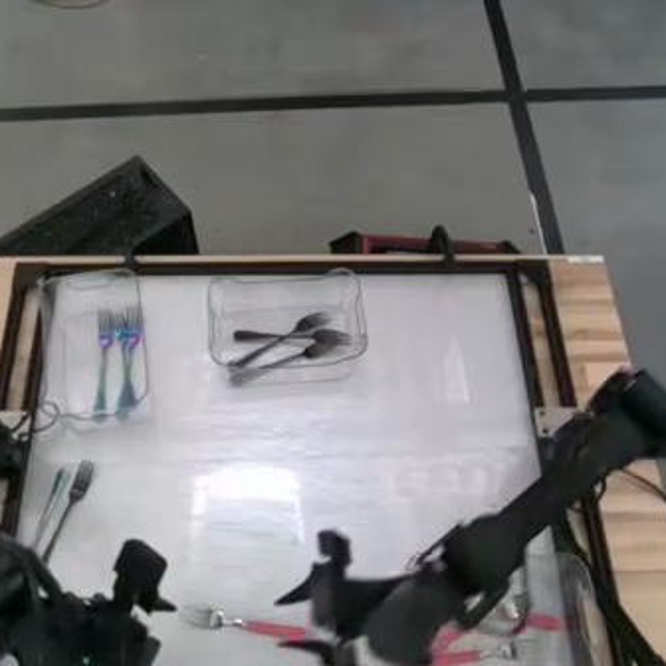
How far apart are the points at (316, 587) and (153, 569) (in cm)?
17.9
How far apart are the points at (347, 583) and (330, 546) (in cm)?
6.6
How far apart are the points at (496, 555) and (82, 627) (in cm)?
41.8
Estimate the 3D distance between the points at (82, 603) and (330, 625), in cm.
25.3
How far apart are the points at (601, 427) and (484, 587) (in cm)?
19.6
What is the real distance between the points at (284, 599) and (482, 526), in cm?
25.4
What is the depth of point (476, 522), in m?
0.636
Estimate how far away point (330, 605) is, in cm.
63.2
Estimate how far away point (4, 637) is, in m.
0.569
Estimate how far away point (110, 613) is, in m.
0.641
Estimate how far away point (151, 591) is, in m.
0.700
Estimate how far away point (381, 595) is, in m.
0.666
